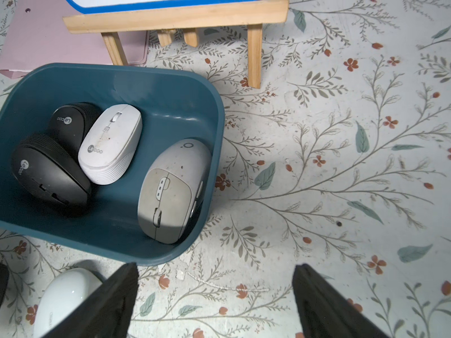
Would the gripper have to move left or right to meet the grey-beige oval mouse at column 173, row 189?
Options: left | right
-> left
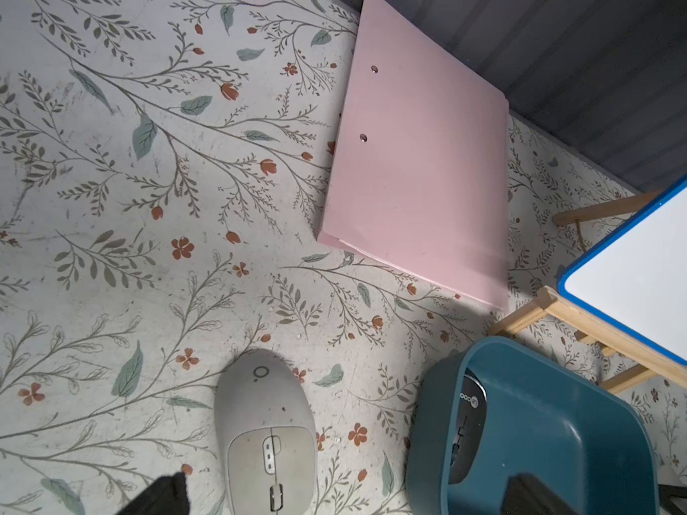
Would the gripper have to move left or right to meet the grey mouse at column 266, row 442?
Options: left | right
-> left
